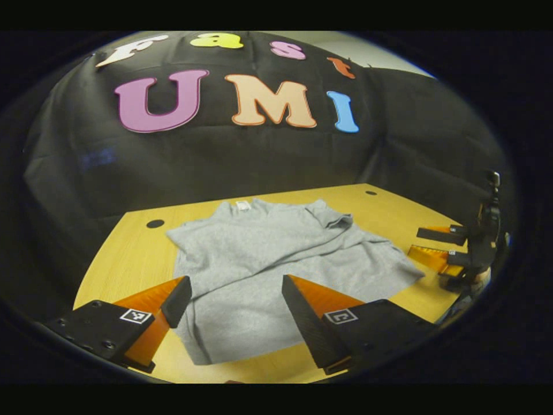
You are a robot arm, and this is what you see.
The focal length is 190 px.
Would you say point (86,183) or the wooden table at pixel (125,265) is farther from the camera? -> point (86,183)
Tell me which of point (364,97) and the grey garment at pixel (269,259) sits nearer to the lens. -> the grey garment at pixel (269,259)
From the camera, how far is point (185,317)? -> roughly 18.3 centimetres
